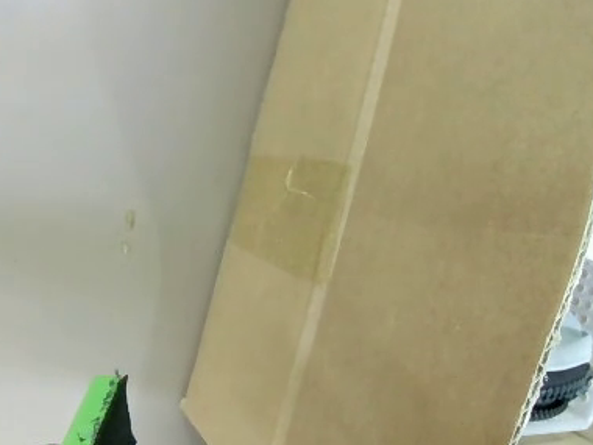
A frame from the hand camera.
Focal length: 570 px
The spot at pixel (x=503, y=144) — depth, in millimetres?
~121 millimetres
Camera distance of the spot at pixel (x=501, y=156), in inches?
~5 inches
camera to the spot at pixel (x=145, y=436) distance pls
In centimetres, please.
~31 centimetres
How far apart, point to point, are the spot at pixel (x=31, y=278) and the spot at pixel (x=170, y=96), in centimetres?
~12 centimetres
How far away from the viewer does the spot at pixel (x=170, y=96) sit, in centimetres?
~28 centimetres
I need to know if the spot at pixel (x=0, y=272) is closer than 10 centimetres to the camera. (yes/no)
No
